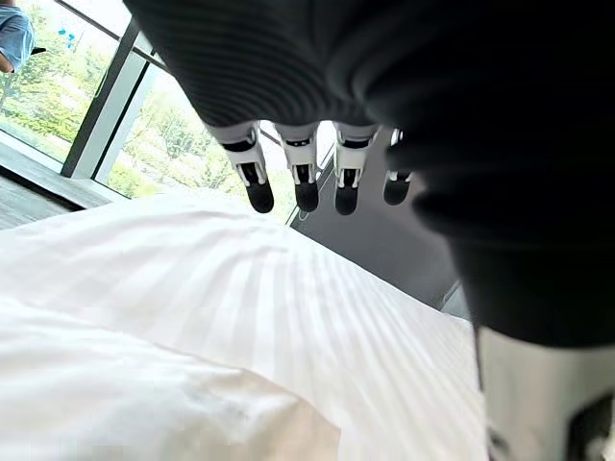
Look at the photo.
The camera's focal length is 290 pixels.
Q1. Answer this for the image: pixel <381, 51> closer to the camera than pixel <74, 411>? (Y/N)
A1. Y.

Q2. Please determine whether pixel <203, 33> is closer to the camera than pixel <277, 437>. (Y/N)
A2. Y.

Q3. Kindly provide the distance between pixel <203, 33> and pixel <514, 389>. (Unit: millimetres)
A3. 102 millimetres.

Q4. Is pixel <72, 365> more in the foreground than pixel <282, 119>? (Y/N)
A4. N.

Q5. If you stretched a string from pixel <72, 365> straight to pixel <277, 437>, how long would it be? (Unit: millimetres)
A5. 118 millimetres.

Q6. If I'm looking through this camera, how far away is pixel <514, 389>? (Unit: millimetres)
A6. 63 millimetres.

Q7. Find the distance between pixel <381, 51> and pixel <282, 119>. (Unit: millimetres)
A7. 41 millimetres.

